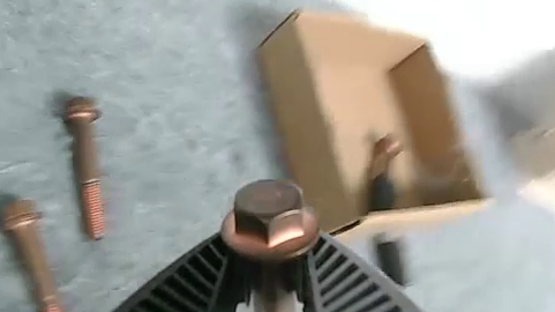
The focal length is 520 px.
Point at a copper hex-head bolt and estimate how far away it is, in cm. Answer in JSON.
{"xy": [82, 111], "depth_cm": 28.6}
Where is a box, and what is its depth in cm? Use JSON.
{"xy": [349, 82], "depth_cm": 48.2}
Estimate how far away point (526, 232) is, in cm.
58.5
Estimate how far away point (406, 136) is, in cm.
50.2
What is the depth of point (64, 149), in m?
0.283
